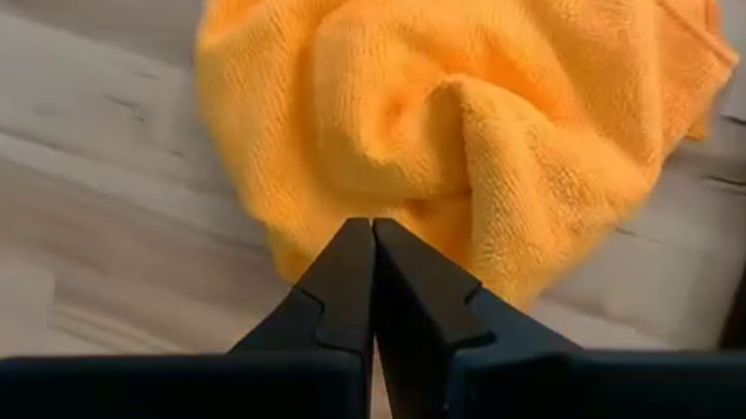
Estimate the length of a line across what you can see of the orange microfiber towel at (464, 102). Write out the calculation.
Physical size ≈ 18.0 cm
Edges: (220, 149), (732, 52)
Size in the image = √((732 − 220)² + (149 − 52)²) = 521 px
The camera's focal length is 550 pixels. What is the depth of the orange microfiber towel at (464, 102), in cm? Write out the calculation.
Distance from the camera = focal length × physical size / size in the image = 550 × 18.0 / 521 = 19.0 cm
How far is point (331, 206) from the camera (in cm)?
18.9
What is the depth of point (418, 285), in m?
0.075
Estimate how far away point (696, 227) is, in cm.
21.1
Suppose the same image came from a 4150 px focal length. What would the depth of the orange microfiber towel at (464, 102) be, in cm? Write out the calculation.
Distance from the camera = focal length × physical size / size in the image = 4150 × 18.0 / 521 = 143.4 cm
